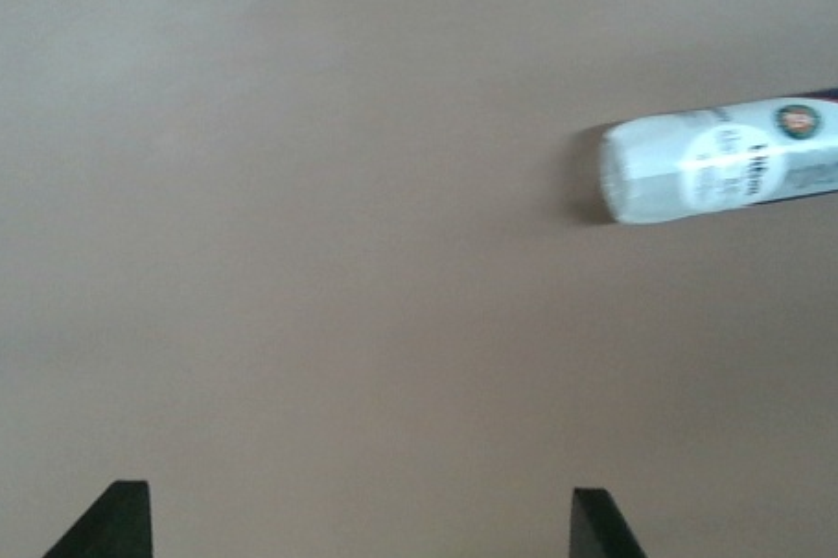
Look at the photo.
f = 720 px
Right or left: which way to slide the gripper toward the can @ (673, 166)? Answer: Going by the photo, right.
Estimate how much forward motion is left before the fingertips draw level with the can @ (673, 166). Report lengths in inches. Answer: Looks like 12.6 inches.
